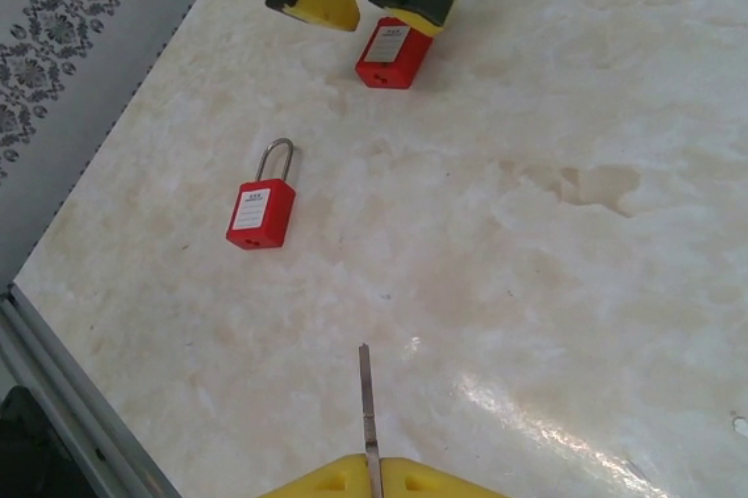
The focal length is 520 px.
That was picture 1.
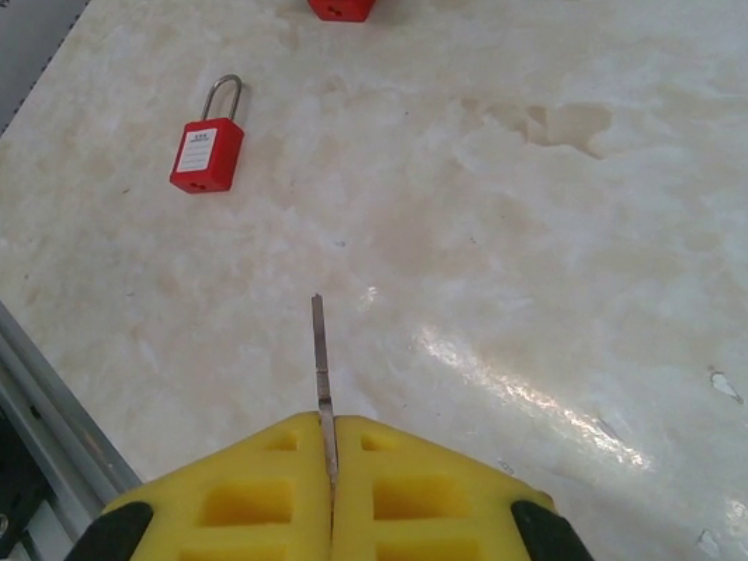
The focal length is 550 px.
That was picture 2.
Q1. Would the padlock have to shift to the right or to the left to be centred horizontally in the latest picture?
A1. Right.

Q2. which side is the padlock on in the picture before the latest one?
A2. Left.

